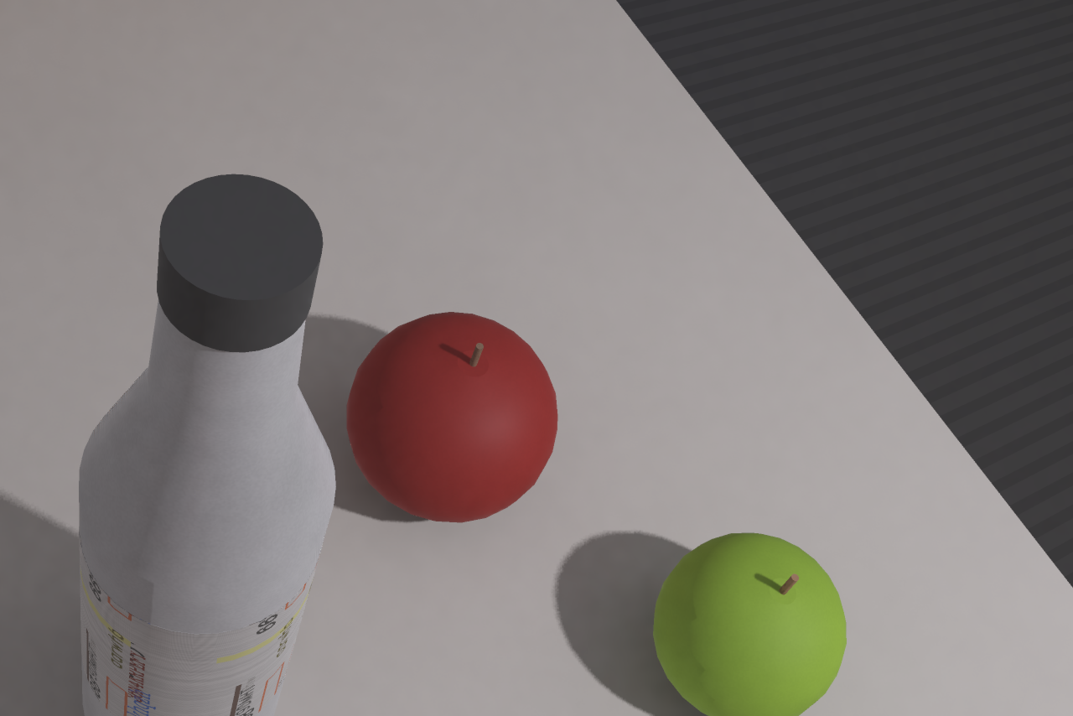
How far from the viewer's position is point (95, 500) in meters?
0.32

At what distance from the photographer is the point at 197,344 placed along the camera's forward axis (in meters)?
0.27

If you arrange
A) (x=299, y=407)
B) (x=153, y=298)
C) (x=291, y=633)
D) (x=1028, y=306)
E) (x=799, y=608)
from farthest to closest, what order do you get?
(x=1028, y=306) > (x=153, y=298) > (x=799, y=608) > (x=291, y=633) > (x=299, y=407)

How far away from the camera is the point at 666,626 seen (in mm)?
466

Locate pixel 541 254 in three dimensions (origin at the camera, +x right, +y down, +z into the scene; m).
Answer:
(0.002, -0.043, 0.589)

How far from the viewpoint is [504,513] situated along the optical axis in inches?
20.28

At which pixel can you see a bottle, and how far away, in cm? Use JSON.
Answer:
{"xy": [209, 469], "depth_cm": 30.2}

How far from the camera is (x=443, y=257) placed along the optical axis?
1.885ft

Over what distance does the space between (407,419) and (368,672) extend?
0.09 meters

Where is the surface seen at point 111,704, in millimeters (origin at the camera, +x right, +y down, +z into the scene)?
(-118, 96, 395)

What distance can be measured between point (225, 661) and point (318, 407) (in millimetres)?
171

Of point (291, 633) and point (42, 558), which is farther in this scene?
point (42, 558)

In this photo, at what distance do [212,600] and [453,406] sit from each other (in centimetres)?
14.5

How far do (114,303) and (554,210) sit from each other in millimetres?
187

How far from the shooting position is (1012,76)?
2.08 m

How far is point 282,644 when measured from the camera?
378 mm

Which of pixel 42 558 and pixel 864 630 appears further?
pixel 864 630

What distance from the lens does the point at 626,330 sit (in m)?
0.58
